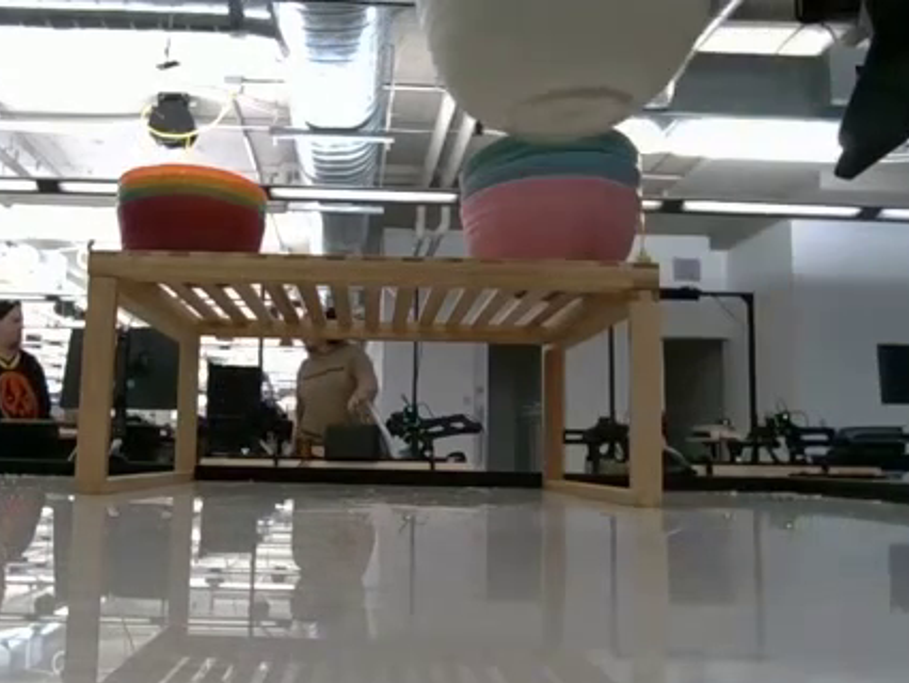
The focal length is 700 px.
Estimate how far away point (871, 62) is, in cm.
37.3
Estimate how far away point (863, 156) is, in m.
0.423
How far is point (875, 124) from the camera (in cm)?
37.5
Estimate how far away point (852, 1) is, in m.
0.425
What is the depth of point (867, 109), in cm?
37.7
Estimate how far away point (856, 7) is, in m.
0.429
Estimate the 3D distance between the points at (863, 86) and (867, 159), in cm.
6.2
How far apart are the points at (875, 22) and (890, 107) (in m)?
0.046
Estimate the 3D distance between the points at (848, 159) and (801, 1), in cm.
10.8
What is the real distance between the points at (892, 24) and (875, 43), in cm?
1.1
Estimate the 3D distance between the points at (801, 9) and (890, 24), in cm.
9.4
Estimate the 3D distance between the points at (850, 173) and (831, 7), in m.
0.107
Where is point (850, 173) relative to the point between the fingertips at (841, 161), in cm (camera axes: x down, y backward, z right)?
0.2, -1.7, 1.7
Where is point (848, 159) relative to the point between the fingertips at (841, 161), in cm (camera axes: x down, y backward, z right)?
-0.7, -1.9, 1.7
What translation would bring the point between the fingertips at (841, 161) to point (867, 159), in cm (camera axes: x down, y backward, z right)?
-0.6, -1.4, 2.5
